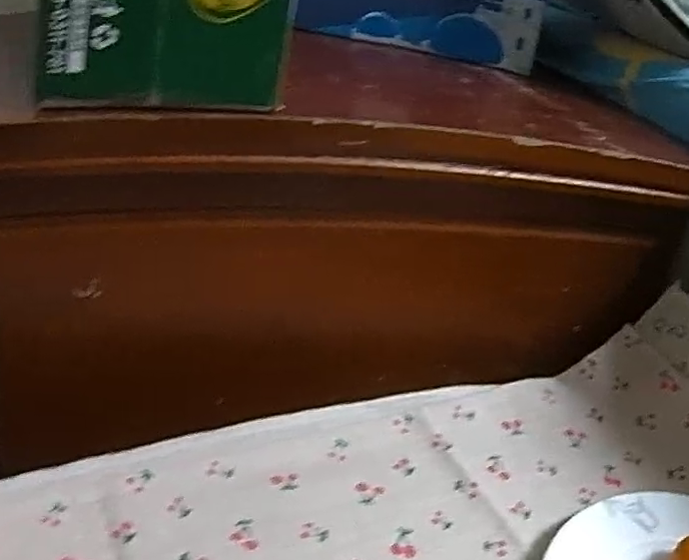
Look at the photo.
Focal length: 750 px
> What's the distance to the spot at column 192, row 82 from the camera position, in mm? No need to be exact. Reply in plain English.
335 millimetres.
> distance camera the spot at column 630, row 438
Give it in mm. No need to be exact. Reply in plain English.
It's about 454 millimetres away.
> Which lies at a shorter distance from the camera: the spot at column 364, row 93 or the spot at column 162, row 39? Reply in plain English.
The spot at column 162, row 39, I think.
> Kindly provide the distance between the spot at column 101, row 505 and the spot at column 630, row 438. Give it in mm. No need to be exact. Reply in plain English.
Around 327 millimetres.
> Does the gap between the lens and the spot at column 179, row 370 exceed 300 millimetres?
Yep
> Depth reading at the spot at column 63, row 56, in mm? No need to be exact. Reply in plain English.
That's 315 millimetres.
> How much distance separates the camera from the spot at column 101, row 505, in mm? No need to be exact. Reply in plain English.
I'd estimate 330 millimetres.
